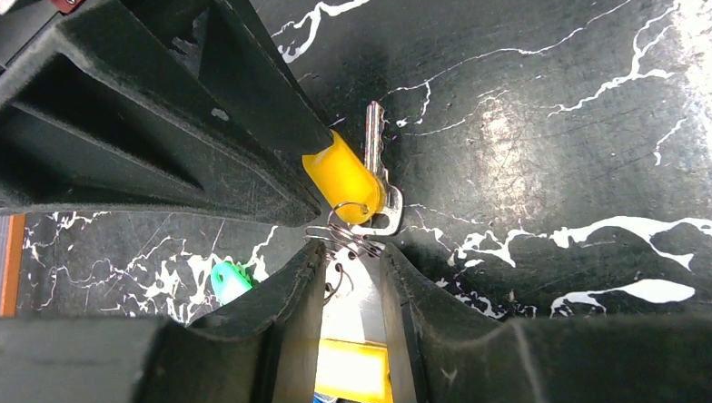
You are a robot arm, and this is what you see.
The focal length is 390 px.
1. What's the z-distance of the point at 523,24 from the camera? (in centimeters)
About 12.7 cm.
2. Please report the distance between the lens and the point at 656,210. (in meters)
About 0.108 m.
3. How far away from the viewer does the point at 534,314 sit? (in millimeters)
About 125 mm.
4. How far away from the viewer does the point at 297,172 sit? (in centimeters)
About 18.1 cm.
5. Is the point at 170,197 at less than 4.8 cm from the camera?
No.
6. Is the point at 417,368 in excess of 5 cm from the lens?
Yes.
